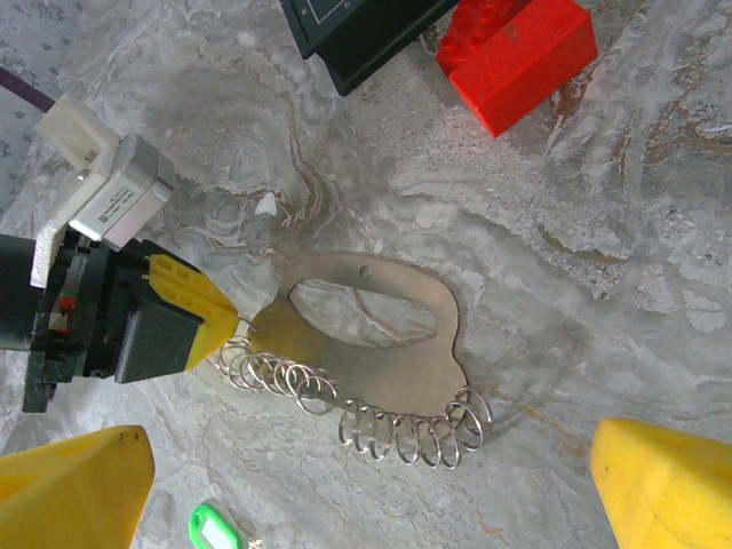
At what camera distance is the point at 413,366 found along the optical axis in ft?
0.730

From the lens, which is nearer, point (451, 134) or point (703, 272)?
point (703, 272)

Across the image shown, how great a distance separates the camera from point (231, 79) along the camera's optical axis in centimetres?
38.6

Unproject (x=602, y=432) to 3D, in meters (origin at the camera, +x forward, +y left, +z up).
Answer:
(0.091, -0.048, -0.033)

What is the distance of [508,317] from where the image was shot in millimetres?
204

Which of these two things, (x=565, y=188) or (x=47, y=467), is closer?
(x=47, y=467)

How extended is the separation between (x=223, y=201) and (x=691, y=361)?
0.306 meters

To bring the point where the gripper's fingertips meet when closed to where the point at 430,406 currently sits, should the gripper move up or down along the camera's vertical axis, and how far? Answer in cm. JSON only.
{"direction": "down", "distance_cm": 2.7}

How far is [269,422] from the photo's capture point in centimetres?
26.3

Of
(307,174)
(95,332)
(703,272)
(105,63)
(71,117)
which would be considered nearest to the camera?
(703,272)

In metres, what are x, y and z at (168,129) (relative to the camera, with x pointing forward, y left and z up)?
(0.423, 0.190, 0.139)

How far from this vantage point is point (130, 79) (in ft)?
1.649

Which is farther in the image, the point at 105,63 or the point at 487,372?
the point at 105,63

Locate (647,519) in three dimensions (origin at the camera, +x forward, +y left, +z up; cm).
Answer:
(7.8, -4.9, -4.3)

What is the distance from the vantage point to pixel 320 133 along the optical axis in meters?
0.306

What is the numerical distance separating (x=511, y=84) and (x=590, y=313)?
0.110m

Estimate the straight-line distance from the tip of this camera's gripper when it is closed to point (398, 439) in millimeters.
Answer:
132

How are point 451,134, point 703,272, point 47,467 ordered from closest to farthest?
point 47,467, point 703,272, point 451,134

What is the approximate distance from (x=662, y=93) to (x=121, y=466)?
0.778 ft

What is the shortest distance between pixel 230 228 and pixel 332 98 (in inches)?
4.67

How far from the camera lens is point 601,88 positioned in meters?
0.209

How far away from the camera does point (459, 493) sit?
0.641ft

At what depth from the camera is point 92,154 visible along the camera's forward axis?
191 millimetres

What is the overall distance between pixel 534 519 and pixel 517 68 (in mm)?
194

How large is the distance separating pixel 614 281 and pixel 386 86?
18.3 cm

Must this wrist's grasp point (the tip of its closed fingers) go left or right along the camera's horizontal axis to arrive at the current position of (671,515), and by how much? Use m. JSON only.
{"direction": "right", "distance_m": 0.048}

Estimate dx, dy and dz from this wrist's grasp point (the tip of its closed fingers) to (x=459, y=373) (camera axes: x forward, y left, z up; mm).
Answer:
(115, -42, -10)
